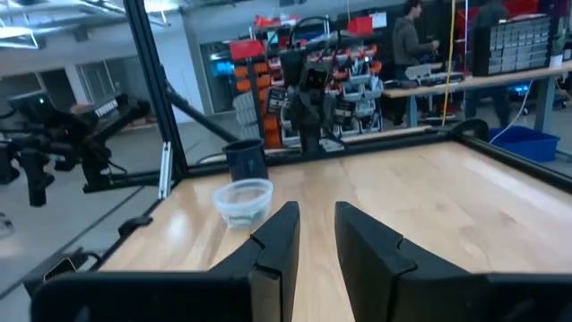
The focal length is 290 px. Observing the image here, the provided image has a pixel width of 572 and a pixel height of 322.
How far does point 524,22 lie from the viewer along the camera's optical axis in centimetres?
226.6

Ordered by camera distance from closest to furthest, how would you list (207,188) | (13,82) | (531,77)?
(207,188)
(531,77)
(13,82)

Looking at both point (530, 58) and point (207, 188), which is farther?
point (530, 58)

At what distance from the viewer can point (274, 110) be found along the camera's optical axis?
0.582 meters

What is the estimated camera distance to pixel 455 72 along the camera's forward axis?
2684 millimetres

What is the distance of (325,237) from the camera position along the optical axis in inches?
16.70

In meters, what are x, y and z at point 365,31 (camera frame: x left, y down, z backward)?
(-0.646, -1.050, -2.368)

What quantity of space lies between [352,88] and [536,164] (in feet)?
6.249

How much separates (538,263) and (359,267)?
0.357 m

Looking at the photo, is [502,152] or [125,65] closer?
[502,152]

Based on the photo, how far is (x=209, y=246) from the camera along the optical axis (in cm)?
44.9

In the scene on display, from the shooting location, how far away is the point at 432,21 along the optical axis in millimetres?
3885

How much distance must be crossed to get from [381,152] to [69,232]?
2940 millimetres

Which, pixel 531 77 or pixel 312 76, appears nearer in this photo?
pixel 312 76

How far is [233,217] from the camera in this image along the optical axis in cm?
47.6

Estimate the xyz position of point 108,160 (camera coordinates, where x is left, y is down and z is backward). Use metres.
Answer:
(0.504, -0.003, -0.821)

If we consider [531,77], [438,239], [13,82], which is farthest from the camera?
[13,82]

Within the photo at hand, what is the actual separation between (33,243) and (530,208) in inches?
131.70

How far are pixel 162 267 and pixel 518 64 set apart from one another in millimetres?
2997

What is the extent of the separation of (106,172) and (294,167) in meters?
0.540

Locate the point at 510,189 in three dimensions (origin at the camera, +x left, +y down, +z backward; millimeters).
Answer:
(-368, 47, -470)

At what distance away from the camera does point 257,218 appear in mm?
480

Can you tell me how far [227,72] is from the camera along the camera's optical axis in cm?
539.9
